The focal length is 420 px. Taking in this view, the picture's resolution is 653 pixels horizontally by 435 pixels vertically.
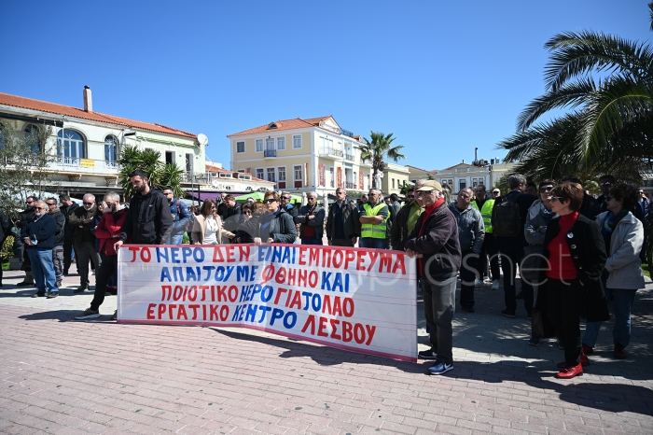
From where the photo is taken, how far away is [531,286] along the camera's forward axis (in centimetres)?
627

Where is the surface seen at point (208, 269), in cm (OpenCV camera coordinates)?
(-170, 74, 608)

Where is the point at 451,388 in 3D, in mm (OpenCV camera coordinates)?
(1132, 1556, 3848)

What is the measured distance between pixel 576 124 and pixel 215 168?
162 feet

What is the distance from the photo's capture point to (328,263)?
5.21 m

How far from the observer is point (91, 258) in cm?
924

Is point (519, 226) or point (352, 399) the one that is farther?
point (519, 226)

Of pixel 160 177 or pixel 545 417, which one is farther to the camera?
pixel 160 177

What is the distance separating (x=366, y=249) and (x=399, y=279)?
545mm

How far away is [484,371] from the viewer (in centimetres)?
427

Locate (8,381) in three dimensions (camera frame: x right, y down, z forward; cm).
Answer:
(-314, 162, 418)

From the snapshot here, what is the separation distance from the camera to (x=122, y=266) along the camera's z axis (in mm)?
6324

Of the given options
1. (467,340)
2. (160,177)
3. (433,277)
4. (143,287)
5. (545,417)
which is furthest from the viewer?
(160,177)

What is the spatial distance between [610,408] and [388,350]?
2.05 meters

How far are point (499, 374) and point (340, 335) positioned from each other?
1752 mm

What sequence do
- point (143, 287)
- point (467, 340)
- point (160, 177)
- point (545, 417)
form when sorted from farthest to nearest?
point (160, 177) → point (143, 287) → point (467, 340) → point (545, 417)

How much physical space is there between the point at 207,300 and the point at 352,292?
89.6 inches

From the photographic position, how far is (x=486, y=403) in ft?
11.6

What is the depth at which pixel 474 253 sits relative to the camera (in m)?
7.12

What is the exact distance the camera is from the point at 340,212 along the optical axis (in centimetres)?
859

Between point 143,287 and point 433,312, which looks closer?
point 433,312

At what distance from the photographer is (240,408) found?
351 centimetres

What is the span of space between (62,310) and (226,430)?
5.52 meters
